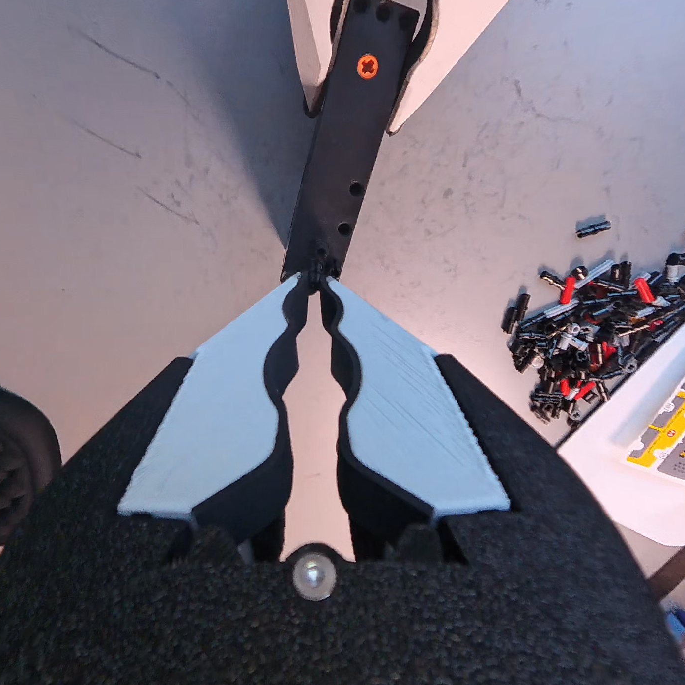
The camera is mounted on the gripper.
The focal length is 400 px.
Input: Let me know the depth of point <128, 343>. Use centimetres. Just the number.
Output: 23.1
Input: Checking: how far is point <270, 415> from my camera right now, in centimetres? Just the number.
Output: 8.0
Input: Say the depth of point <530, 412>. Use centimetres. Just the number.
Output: 28.1
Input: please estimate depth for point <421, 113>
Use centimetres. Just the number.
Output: 19.2
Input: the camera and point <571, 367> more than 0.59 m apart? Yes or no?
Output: no
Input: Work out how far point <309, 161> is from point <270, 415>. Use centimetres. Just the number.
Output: 10.8
